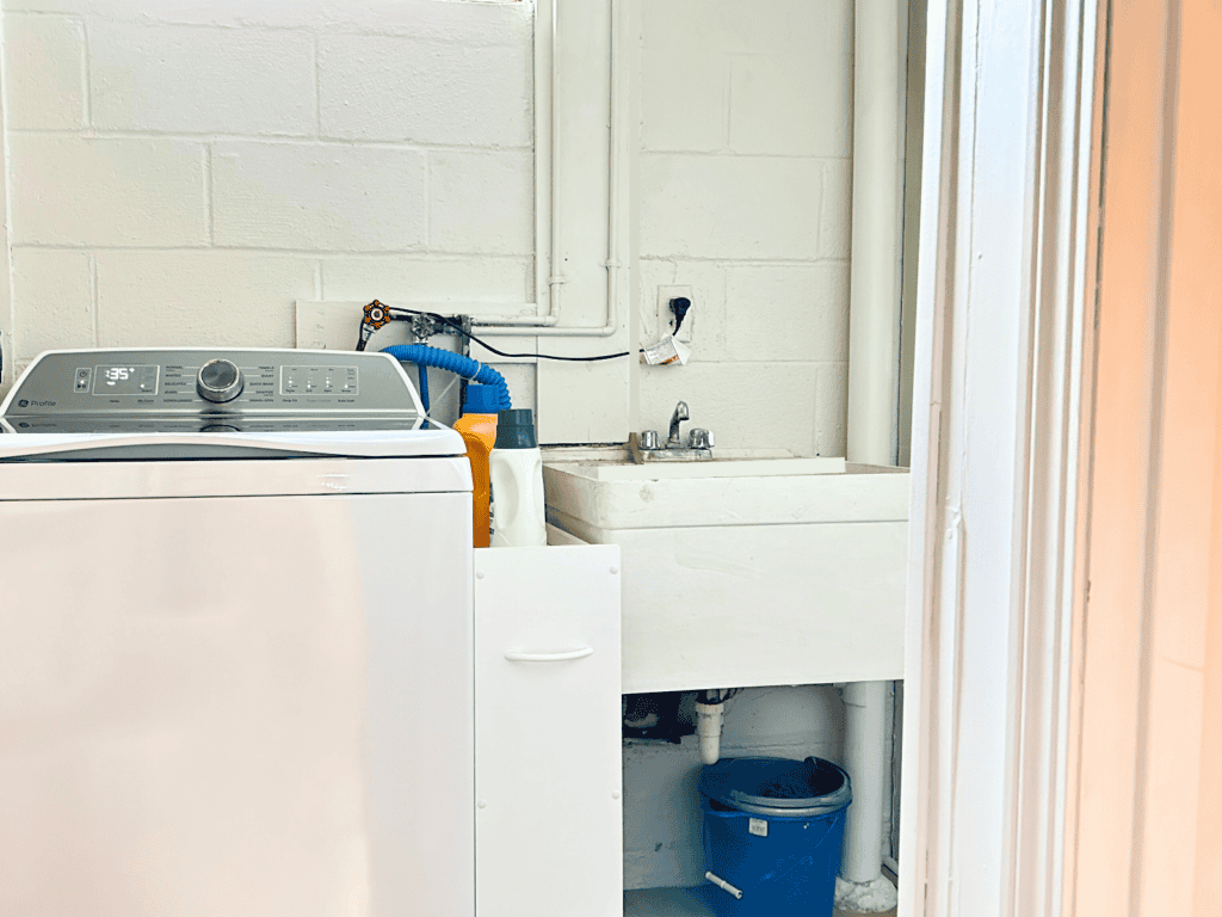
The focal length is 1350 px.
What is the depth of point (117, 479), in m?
1.723
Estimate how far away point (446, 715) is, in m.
1.806
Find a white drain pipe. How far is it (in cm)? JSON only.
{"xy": [865, 779], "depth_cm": 257.3}
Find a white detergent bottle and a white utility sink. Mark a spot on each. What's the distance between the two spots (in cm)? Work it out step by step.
White detergent bottle: at (517, 481), depth ≈ 205.4 cm
White utility sink: at (745, 564), depth ≈ 212.0 cm
Difference across the image ≈ 37.4 cm
Depth difference = 212.0 - 205.4 = 6.6 cm
Straight-line distance = sqrt(difference across the image^2 + depth difference^2) = sqrt(37.4^2 + 6.6^2) = 38.0 cm
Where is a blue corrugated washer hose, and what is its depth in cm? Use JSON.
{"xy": [451, 365], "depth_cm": 240.4}
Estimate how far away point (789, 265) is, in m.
2.624
